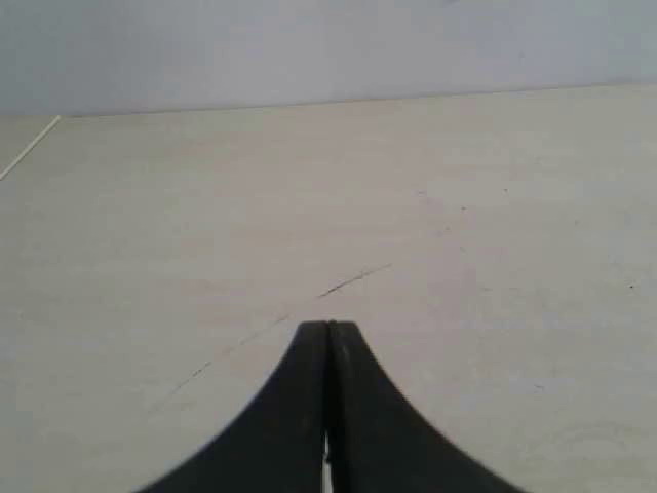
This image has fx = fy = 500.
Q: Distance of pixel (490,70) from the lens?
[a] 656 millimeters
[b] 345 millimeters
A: a
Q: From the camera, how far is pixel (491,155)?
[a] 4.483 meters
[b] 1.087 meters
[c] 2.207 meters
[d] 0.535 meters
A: d
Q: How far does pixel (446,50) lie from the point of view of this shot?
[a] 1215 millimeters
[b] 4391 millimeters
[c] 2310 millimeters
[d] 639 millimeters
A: d
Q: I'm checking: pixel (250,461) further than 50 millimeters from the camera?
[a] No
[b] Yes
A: b
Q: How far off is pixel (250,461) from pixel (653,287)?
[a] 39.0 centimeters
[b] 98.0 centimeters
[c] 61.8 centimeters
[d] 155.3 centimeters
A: a
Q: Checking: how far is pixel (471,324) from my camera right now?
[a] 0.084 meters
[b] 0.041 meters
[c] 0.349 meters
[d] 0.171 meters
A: c
